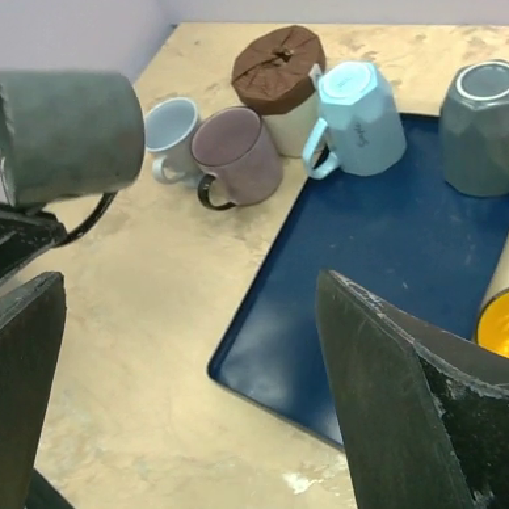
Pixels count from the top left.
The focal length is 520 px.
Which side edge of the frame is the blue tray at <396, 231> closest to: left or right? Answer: right
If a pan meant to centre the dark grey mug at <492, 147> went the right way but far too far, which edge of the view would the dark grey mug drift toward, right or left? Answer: left
